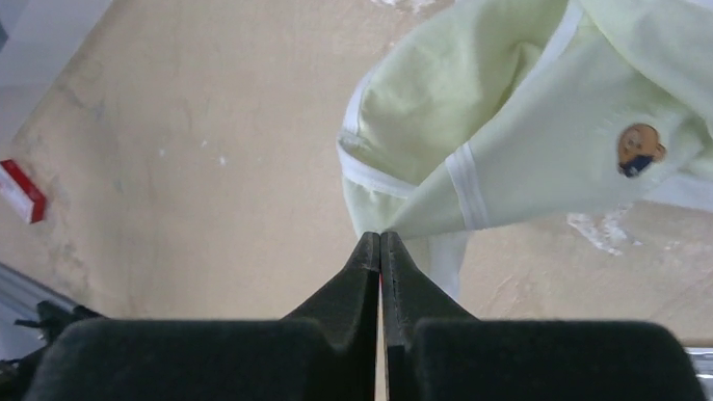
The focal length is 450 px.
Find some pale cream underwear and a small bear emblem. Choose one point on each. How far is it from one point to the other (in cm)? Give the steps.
Pale cream underwear: at (571, 73), depth ≈ 17.4 cm
Small bear emblem: at (641, 146), depth ≈ 18.1 cm
Difference across the image ≈ 4.2 cm
Depth difference = 18.1 − 17.4 = 0.7 cm
Straight-line distance = √(difference across the image² + depth difference²) = √(4.2² + 0.7²) = 4.3 cm
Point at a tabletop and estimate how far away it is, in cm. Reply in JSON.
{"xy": [197, 145], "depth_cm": 35.9}
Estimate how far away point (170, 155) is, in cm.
37.8
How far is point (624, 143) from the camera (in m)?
0.180
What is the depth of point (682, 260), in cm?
22.1
